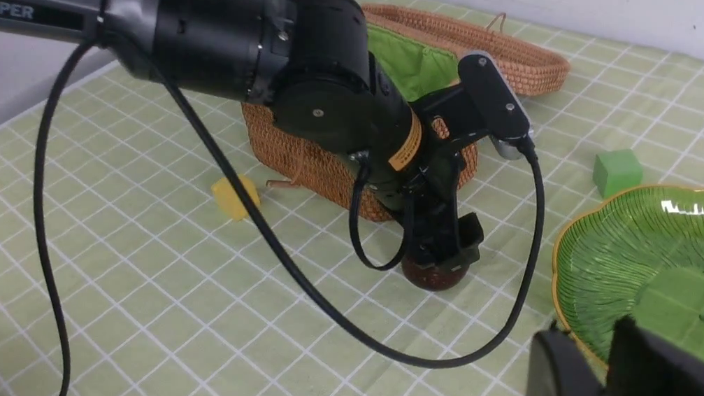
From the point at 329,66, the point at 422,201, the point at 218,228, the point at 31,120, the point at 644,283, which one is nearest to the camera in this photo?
the point at 329,66

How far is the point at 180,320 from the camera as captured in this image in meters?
0.603

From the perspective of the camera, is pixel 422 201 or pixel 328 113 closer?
pixel 328 113

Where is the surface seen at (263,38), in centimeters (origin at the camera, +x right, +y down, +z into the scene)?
(-4.5, -8.0, 32.3)

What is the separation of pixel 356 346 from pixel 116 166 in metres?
0.429

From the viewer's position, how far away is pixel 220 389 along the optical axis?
0.540 m

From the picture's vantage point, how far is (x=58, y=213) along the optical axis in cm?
74.8

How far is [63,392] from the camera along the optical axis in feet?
1.811

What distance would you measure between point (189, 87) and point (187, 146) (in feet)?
1.651

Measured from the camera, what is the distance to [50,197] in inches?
30.50

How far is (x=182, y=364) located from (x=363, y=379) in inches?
6.54

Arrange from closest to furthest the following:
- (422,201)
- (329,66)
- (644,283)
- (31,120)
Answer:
(329,66)
(422,201)
(644,283)
(31,120)

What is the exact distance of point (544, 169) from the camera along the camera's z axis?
27.69 inches

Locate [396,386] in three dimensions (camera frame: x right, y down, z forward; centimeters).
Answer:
(3.7, 15.7, 52.2)

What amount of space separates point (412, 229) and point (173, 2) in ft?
0.740

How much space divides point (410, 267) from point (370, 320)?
61mm

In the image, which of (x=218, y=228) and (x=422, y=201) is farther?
(x=218, y=228)

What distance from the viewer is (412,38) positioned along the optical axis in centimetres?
71.5

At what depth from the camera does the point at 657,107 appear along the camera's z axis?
2.500 ft

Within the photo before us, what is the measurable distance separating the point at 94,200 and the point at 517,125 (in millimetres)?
534

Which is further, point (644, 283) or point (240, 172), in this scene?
point (240, 172)

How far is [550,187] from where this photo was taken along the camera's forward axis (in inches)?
26.78

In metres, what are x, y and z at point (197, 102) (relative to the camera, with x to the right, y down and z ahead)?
(-0.217, -0.134, 0.894)
